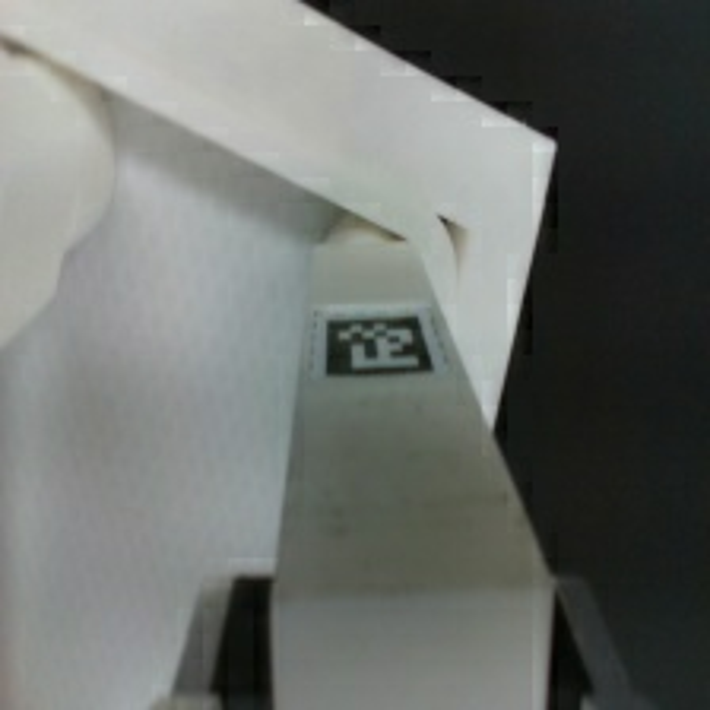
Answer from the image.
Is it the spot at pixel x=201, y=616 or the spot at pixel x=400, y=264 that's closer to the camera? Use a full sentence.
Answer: Of the spot at pixel x=201, y=616 and the spot at pixel x=400, y=264, nearest the camera position is the spot at pixel x=201, y=616.
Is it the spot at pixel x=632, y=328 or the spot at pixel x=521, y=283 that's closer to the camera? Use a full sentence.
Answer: Of the spot at pixel x=632, y=328 and the spot at pixel x=521, y=283, nearest the camera position is the spot at pixel x=521, y=283.
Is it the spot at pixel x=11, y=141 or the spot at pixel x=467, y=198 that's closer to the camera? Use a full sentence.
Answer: Of the spot at pixel x=11, y=141 and the spot at pixel x=467, y=198, nearest the camera position is the spot at pixel x=11, y=141.
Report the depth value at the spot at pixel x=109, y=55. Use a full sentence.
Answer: The estimated depth of the spot at pixel x=109, y=55 from the camera is 13.8 centimeters.
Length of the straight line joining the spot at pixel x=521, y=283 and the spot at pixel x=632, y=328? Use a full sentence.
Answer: Measured in 3D, the distance from the spot at pixel x=521, y=283 to the spot at pixel x=632, y=328 is 6.4 centimeters.
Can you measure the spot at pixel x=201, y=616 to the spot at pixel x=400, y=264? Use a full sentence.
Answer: The distance separating the spot at pixel x=201, y=616 and the spot at pixel x=400, y=264 is roughly 8.5 centimeters.
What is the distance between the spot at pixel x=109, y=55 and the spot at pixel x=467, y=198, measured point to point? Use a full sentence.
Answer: The 3D distance between the spot at pixel x=109, y=55 and the spot at pixel x=467, y=198 comes to 10.3 centimeters.
